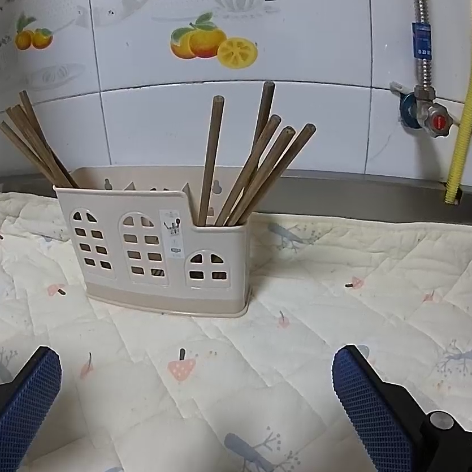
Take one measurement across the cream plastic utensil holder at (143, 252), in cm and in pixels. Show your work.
True span ≈ 15.3 cm
Edges: (151, 167), (151, 310)
Span in pixels = 310 - 167 = 143 px
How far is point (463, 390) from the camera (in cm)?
23.2
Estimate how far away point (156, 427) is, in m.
0.254
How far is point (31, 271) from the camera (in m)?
0.444
